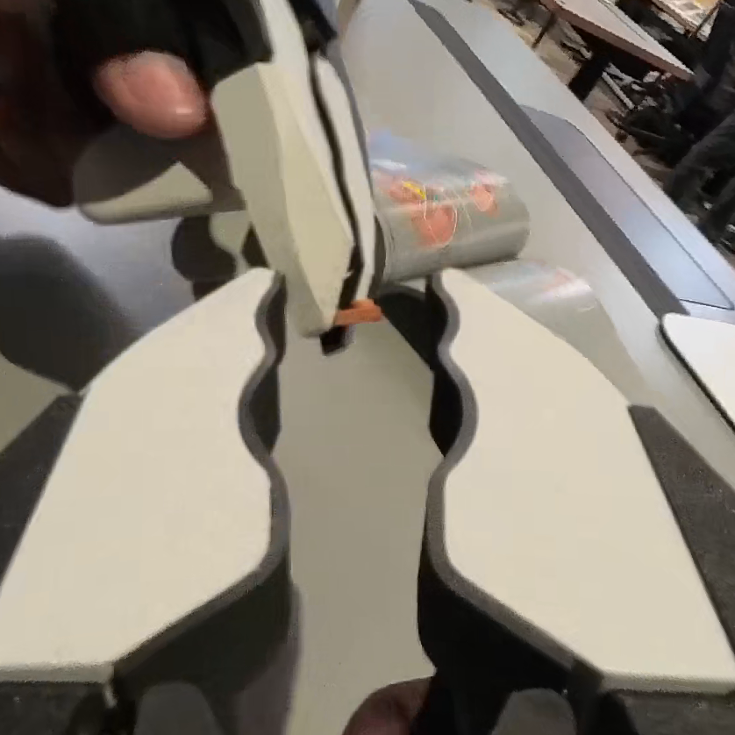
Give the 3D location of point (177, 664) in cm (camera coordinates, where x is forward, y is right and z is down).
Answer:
(6.8, -1.8, 2.7)

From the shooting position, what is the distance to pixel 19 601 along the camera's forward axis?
0.227 ft

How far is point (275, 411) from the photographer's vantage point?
107 millimetres

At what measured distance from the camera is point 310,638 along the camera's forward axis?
19.7 cm

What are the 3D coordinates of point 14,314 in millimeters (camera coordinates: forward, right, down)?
(217, -111, -18)

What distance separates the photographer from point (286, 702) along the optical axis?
0.183 m

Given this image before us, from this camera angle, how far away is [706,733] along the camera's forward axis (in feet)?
0.204

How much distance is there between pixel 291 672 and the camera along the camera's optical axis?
18.9 centimetres

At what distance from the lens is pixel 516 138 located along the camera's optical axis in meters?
0.573

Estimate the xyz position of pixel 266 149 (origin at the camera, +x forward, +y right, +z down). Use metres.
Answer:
(0.141, -0.021, -0.045)

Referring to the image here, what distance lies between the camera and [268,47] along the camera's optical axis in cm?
14.0

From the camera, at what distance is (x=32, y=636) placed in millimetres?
66
